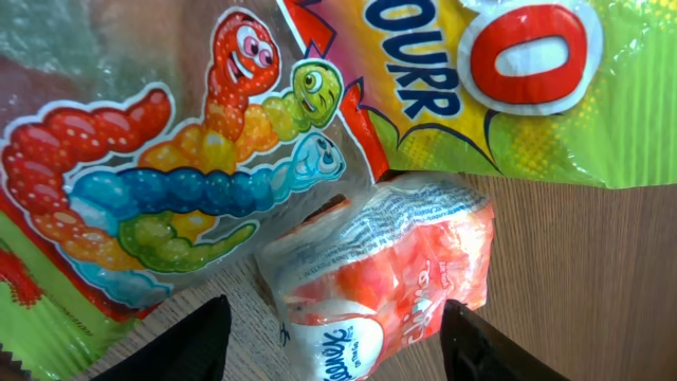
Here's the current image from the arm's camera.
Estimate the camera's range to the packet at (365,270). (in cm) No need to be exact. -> 9 cm.
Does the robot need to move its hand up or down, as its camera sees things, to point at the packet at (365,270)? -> Up.
